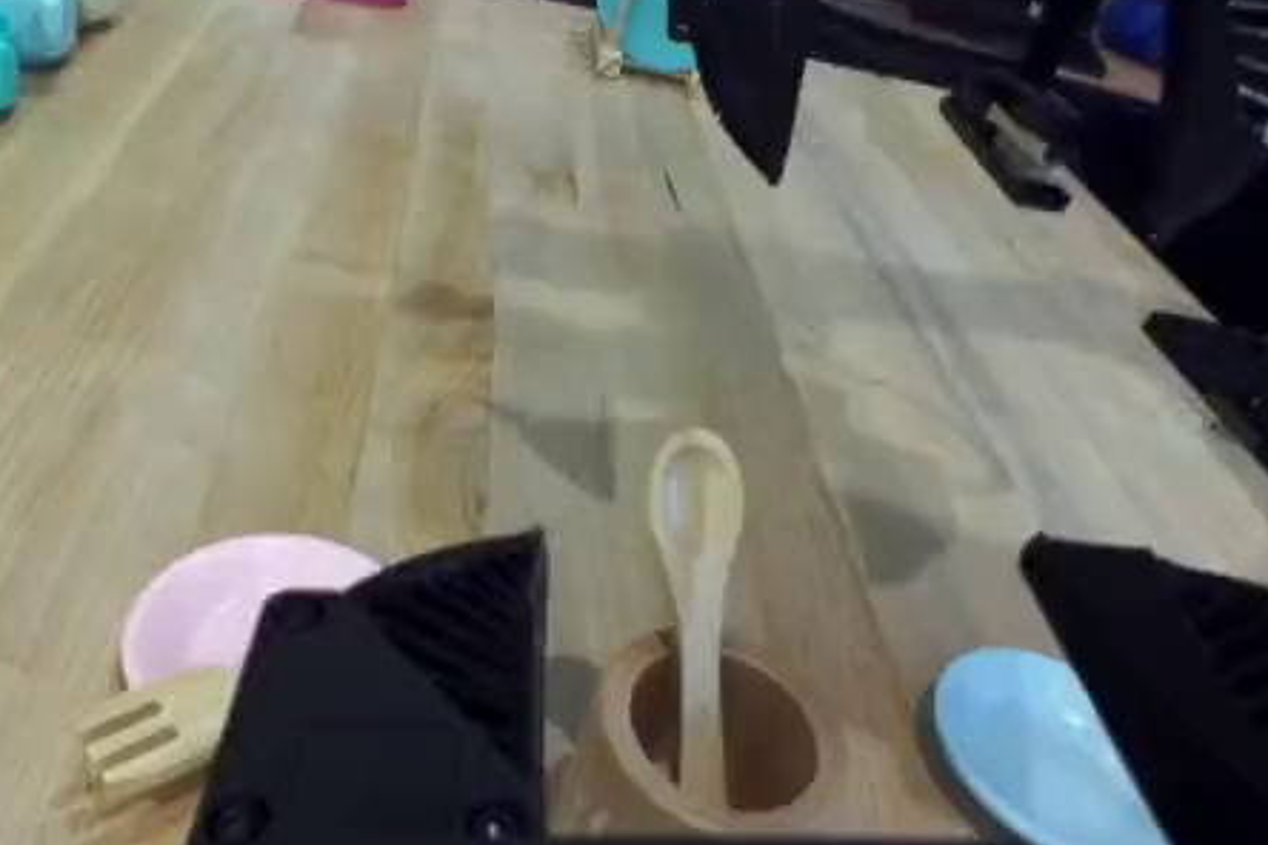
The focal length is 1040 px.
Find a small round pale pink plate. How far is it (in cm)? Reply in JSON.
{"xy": [192, 620], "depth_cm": 28.5}
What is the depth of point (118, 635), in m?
0.284
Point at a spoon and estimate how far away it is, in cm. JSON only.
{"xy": [698, 489], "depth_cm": 24.2}
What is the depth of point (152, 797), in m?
0.250
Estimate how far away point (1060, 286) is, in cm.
62.3
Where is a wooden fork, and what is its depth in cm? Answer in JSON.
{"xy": [152, 729], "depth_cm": 24.5}
